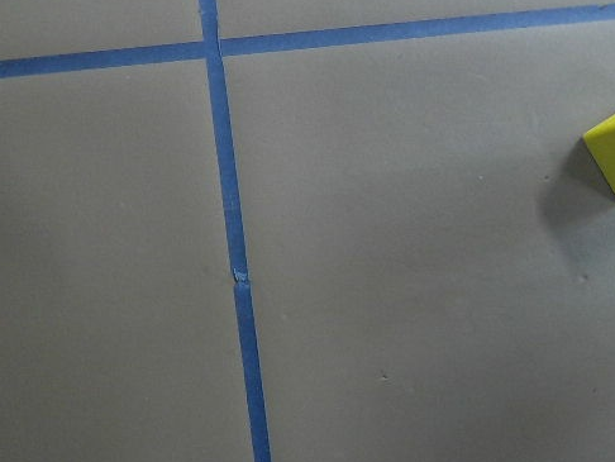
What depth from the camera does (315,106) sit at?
0.348 m

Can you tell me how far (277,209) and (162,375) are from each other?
0.384ft

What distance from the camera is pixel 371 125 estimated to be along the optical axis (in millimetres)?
349

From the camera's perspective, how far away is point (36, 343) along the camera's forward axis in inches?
13.34

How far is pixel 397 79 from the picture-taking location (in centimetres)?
35.0

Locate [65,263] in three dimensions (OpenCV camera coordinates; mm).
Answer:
(-138, 19, 340)

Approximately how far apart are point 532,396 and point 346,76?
0.222 meters

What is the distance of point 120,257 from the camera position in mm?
342

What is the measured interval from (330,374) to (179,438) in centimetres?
9.6

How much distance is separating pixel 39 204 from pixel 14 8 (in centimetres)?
11.2

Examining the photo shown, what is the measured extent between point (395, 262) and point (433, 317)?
40 mm

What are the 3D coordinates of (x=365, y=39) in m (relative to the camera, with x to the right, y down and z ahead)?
(0.034, -0.113, 0.350)

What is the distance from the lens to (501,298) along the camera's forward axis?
0.351 metres

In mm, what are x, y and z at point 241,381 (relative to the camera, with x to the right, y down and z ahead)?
(-39, 88, 343)

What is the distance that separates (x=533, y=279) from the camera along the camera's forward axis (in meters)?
0.352

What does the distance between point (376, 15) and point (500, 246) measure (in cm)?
15.6

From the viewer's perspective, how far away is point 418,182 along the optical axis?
0.350 meters

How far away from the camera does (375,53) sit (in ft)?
1.148
